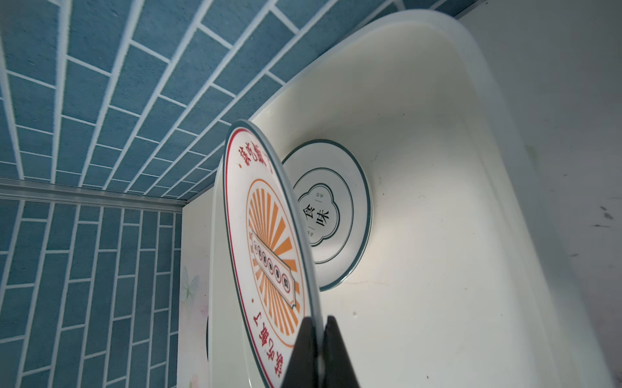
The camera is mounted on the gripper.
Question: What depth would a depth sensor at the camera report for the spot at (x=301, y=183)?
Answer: 11.9 inches

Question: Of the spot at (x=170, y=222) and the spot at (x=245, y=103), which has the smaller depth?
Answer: the spot at (x=245, y=103)

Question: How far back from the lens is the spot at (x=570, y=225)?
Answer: 6.1 inches

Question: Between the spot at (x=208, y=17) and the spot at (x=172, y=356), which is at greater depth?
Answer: the spot at (x=172, y=356)

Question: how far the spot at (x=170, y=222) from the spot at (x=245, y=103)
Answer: 20.4 inches

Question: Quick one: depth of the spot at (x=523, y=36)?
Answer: 7.3 inches

